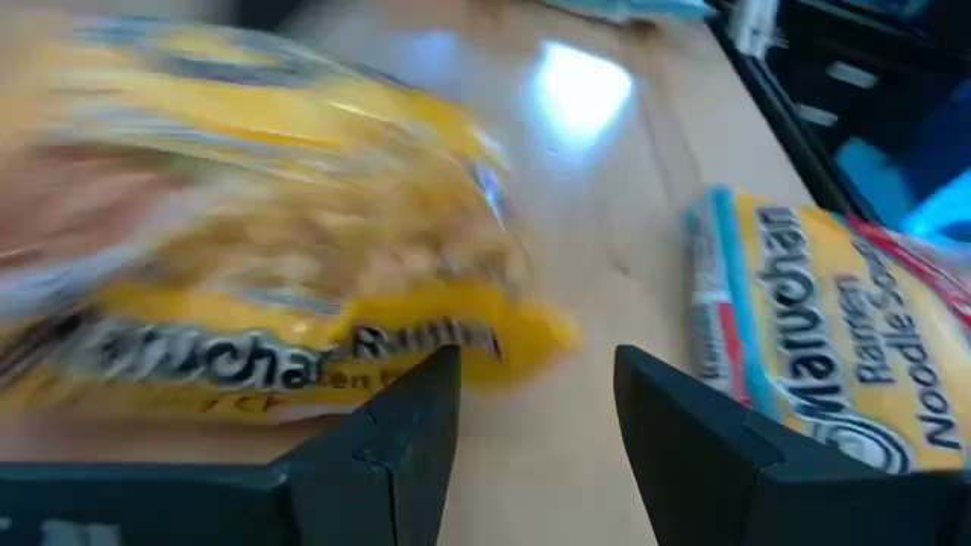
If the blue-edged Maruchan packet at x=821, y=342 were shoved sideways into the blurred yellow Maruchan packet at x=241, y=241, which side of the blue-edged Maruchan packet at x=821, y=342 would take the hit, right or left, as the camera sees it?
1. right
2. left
2.
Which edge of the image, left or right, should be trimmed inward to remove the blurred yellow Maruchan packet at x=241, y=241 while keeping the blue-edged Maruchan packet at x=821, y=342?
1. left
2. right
1.
